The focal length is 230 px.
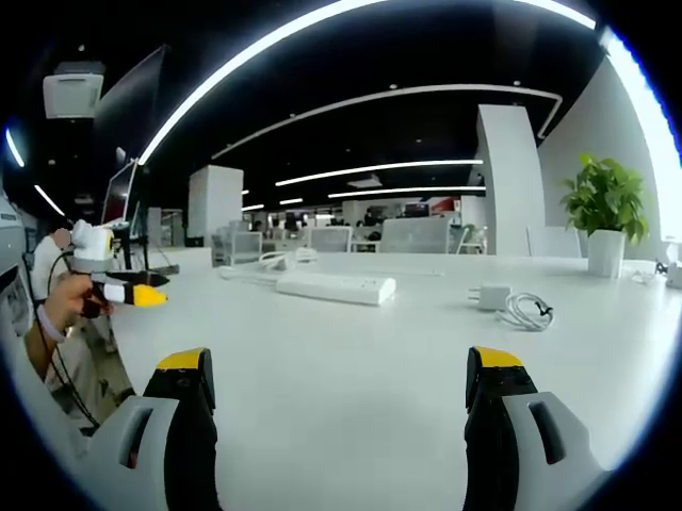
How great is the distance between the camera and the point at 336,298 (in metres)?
0.353

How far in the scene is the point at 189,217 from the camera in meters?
4.491

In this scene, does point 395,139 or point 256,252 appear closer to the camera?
point 256,252

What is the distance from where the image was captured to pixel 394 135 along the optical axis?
3.476 metres

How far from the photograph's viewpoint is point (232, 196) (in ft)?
15.339

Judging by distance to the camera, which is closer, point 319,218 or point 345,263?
point 345,263

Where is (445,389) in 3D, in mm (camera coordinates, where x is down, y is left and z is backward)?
(95, -74, -126)

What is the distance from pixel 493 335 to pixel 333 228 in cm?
204.6

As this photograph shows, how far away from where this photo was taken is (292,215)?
4.959m

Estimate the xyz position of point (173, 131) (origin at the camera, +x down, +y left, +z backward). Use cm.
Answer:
(-222.7, 302.1, -272.1)

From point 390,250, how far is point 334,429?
4.468 feet

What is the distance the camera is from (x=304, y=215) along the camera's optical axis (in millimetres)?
4993

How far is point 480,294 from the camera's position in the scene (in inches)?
10.66

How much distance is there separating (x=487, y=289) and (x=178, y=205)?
6447 mm

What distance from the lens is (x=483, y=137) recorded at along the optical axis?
2.271 meters

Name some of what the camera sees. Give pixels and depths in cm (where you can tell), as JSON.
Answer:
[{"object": "monitor", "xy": [133, 138]}, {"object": "white desk", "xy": [352, 426], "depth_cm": 10.0}, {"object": "small white charger", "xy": [492, 297], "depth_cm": 25.8}, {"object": "coiled cable", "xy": [528, 311]}, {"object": "long white power strip", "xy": [336, 287], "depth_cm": 35.6}, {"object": "potted plant", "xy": [605, 202]}]

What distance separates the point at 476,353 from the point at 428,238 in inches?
50.40

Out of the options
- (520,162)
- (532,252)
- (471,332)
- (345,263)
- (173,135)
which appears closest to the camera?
(471,332)
